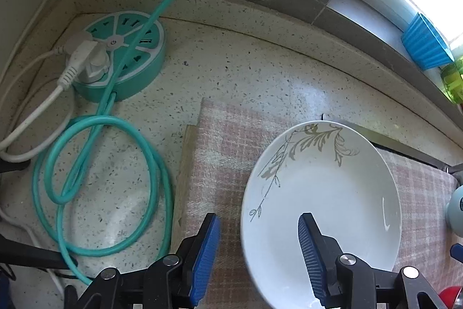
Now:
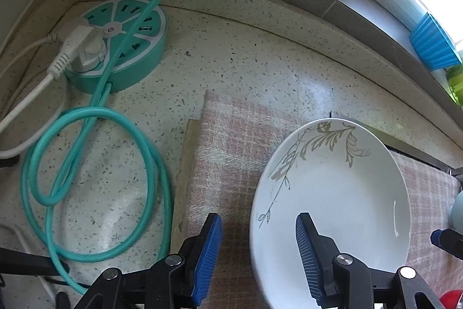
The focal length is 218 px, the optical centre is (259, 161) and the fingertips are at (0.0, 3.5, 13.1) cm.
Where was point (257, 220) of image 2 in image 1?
[248, 215]
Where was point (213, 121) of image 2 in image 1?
[208, 126]
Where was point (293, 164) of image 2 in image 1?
[283, 163]
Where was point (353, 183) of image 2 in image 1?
[343, 181]
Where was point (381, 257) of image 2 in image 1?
[374, 252]
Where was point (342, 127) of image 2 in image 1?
[329, 128]
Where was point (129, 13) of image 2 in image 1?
[130, 26]
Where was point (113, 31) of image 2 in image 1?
[116, 44]
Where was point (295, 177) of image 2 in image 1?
[285, 176]
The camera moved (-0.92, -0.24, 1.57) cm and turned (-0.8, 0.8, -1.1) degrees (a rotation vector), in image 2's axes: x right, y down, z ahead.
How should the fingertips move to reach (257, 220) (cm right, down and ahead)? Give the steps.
Same point in image 1: (248, 215)
Lens distortion: small
Corrected for the turn = (248, 215) rotated by (0.8, -0.8, 1.1) degrees = (244, 212)
Shift in x = 244 - 257 = -13 px
Pixels from centre = 244 - 259 = -15 px
Depth = (focal length × move right - pixels from centre × move ahead) / shift = (218 × (-0.92) - (-15) × 1.57) / (-13) = (-200.56 - (-23.55)) / (-13) = -177.01 / (-13) = 13.6 cm
Right of the camera = (x - centre x) × depth / focal length = (257 - 259) × 13.6 / 218 = -0.1 cm
Down from the camera = (y - centre y) × depth / focal length = (220 - 161) × 13.6 / 218 = 3.7 cm
From the fingertips = (right, down, depth) - fingertips = (-0.1, 3.7, 13.6) - (0.0, 3.5, 13.1) = (-0.1, 0.2, 0.5) cm
Would closing now pinch that exact spot? yes
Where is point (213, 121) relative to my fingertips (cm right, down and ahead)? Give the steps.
Same point in image 1: (208, 126)
Lens distortion: small
Corrected for the turn = (208, 126) rotated by (0.8, -0.8, 1.1) degrees = (205, 122)
Shift in x = 205 - 213 = -8 px, too small to triangulate
Depth by eye ≈ 15.5 cm
Right of the camera = (x - centre x) × depth / focal length = (213 - 259) × 15.5 / 218 = -3.3 cm
Down from the camera = (y - centre y) × depth / focal length = (121 - 161) × 15.5 / 218 = -2.8 cm
From the fingertips = (right, down, depth) - fingertips = (-3.3, -2.8, 15.5) - (0.0, 3.5, 13.1) = (-3.3, -6.3, 2.4) cm
Would closing now pinch that exact spot? no
